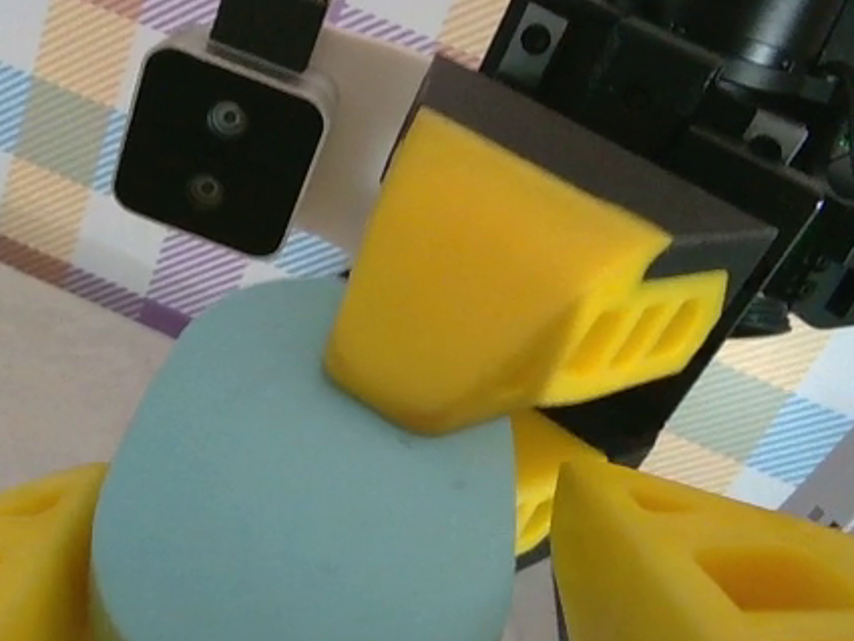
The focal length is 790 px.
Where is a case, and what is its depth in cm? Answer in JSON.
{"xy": [290, 527], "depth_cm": 7.0}
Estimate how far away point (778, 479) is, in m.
0.773
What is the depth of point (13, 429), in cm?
56.5
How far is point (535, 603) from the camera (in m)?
0.602
